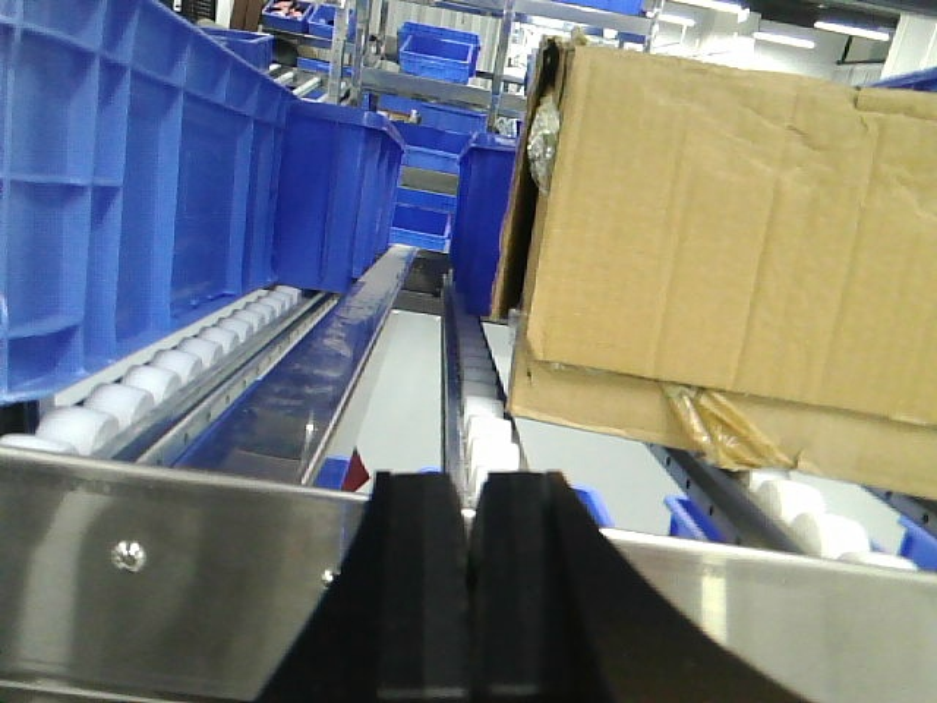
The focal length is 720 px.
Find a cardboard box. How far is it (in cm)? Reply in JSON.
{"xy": [718, 249], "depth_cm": 39.4}
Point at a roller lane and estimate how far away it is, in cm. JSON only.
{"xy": [221, 344], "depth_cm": 50.0}
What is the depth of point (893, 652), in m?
0.253
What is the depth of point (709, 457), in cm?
40.5
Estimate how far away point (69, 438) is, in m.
0.310
